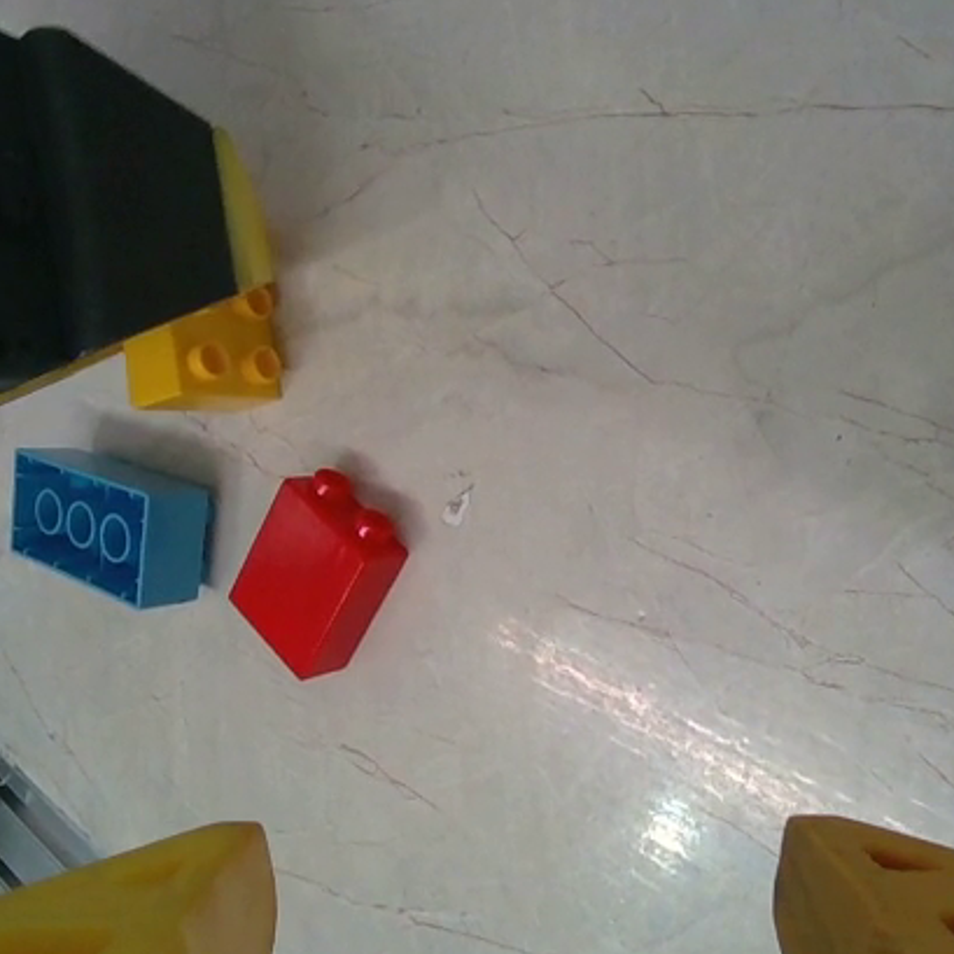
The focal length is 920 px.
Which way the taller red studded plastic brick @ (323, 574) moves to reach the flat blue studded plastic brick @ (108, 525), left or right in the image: left.
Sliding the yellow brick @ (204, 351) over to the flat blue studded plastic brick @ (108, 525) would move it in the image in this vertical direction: down.
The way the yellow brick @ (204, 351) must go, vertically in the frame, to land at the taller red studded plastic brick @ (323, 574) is down.
